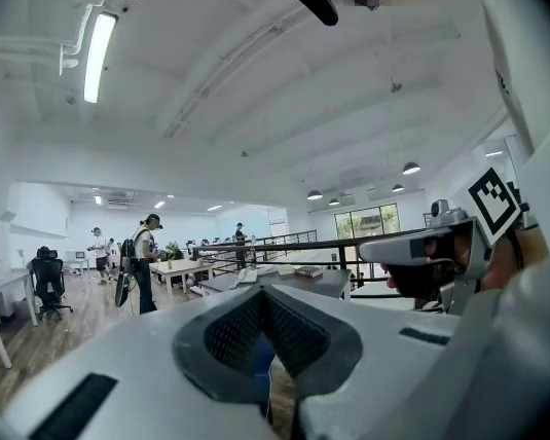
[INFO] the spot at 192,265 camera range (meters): 2.27
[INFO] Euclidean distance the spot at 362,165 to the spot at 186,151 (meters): 6.01
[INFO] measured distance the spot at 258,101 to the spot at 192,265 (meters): 3.30
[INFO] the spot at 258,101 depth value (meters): 2.57
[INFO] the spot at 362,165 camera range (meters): 5.48
